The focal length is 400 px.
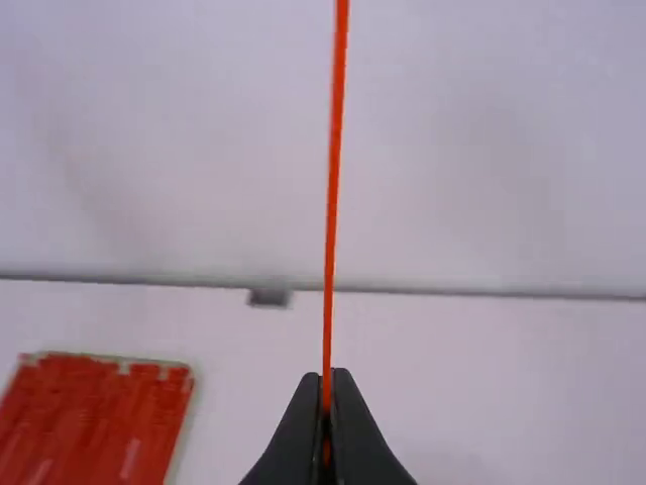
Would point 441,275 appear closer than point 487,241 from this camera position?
No

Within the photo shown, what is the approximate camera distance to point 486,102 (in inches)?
13.70

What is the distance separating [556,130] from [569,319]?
27.9cm

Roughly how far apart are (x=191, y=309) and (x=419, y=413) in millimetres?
348

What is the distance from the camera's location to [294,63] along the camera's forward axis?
0.34 m

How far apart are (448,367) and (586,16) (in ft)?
1.26

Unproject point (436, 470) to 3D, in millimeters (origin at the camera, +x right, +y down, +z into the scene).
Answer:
(122, 242, 425)

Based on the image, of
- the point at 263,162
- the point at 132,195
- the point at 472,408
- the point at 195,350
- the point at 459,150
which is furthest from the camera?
the point at 195,350

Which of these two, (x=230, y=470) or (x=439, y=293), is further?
(x=439, y=293)

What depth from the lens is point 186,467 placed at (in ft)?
1.48

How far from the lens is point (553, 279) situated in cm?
52.6

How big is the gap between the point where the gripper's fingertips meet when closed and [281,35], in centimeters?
31.4

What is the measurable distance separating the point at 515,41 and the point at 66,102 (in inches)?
16.72

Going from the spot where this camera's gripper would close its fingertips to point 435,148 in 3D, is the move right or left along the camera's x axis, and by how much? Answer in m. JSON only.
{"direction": "right", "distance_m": 0.110}

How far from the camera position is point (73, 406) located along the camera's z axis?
49.8 centimetres

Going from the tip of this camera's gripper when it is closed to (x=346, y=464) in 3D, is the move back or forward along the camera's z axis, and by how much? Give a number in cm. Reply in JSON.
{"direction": "back", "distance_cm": 3.9}

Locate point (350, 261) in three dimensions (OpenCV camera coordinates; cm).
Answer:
(3.6, 1.9, 54.9)

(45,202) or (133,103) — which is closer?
(133,103)

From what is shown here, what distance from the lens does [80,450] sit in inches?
18.28

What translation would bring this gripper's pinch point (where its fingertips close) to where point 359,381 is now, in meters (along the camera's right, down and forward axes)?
(0.044, 0.133, 0.401)

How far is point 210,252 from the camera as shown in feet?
1.88

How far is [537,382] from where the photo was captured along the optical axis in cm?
47.2

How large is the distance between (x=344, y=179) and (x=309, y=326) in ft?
0.72

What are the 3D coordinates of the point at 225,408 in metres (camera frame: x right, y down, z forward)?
(-0.123, 0.200, 0.490)

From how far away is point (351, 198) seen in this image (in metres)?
0.46

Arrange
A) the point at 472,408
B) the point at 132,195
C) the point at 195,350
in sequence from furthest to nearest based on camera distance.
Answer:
1. the point at 195,350
2. the point at 132,195
3. the point at 472,408

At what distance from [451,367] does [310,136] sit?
32.8 centimetres
